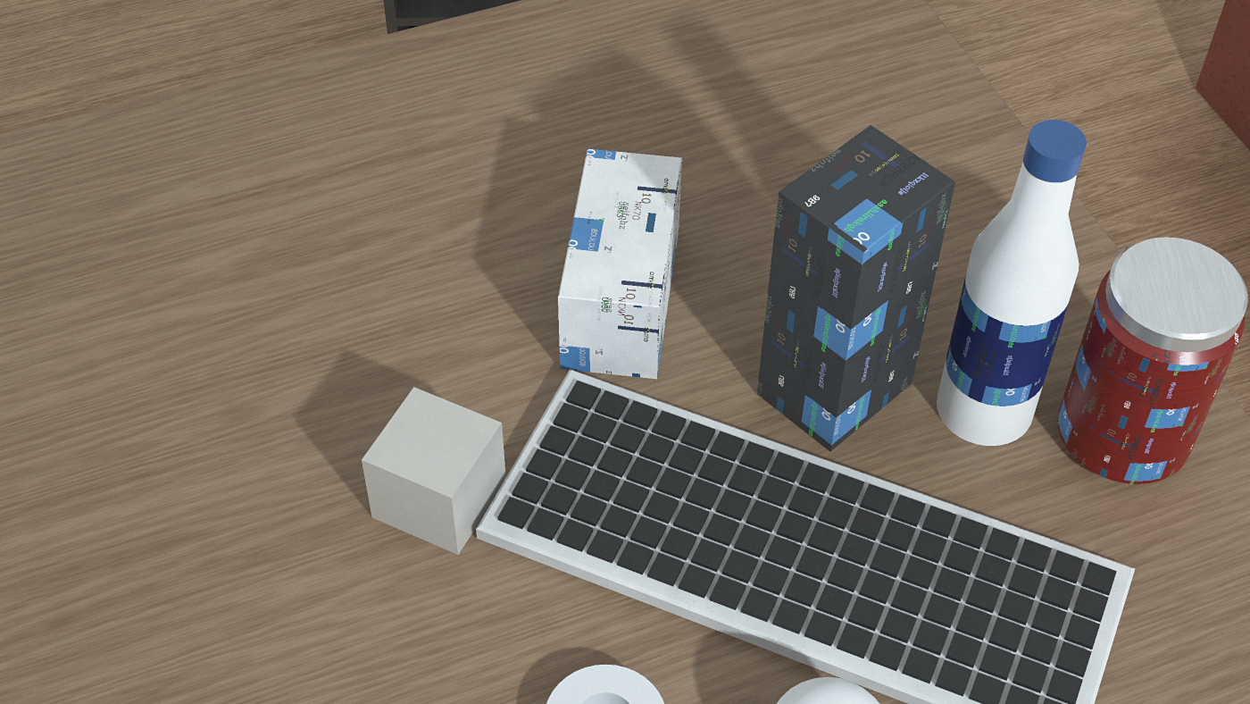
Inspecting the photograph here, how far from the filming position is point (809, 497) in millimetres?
1053

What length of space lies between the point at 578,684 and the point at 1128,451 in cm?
35.2

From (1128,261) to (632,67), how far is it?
44.1cm

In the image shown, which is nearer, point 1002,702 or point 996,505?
point 1002,702

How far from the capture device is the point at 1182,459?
3.515 feet

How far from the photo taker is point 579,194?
3.715 ft

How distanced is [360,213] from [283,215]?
5.2cm

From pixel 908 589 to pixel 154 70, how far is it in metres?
1.84

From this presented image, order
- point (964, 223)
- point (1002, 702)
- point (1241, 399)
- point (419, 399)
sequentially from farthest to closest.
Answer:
1. point (1241, 399)
2. point (964, 223)
3. point (419, 399)
4. point (1002, 702)

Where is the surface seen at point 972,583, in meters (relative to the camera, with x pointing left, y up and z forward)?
(-0.197, -0.131, 1.017)

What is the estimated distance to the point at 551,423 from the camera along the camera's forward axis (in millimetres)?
1089

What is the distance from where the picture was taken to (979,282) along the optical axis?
39.60 inches

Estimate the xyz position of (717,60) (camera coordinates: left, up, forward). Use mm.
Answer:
(-68, 214, 1318)

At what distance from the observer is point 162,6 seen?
2.66m

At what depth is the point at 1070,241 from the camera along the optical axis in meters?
0.99

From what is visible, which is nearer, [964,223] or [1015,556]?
[1015,556]

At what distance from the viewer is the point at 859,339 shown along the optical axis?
102.1 centimetres
